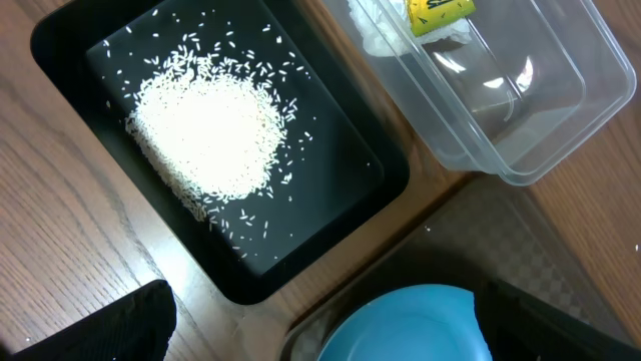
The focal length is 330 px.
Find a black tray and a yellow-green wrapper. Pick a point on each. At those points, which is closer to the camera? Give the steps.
Black tray: pixel (353, 173), depth ≈ 30.9 cm
Yellow-green wrapper: pixel (433, 14), depth ≈ 27.8 cm
Comparison: 27.8 < 30.9
Answer: yellow-green wrapper
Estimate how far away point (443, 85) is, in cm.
22.2
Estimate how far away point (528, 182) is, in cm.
23.2
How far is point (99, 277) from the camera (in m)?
0.278
